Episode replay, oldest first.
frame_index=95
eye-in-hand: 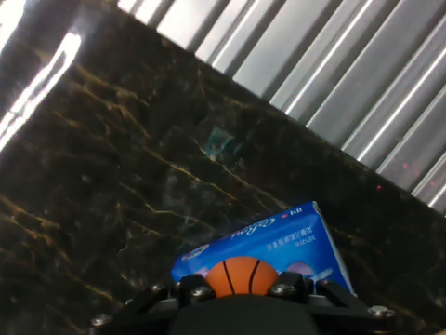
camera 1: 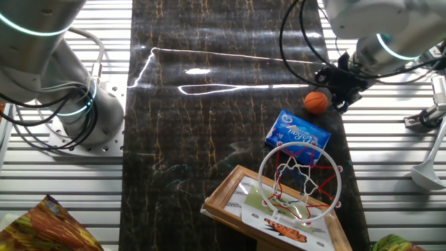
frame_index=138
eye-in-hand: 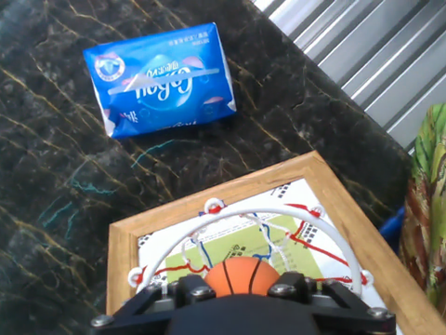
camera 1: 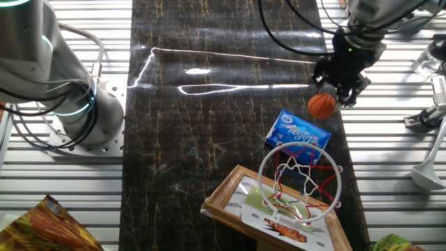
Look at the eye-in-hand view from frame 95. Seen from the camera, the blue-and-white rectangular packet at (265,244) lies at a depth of 0.36 m.
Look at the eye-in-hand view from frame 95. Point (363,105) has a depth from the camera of 0.37 m.
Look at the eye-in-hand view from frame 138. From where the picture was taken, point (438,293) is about 0.45 m away.
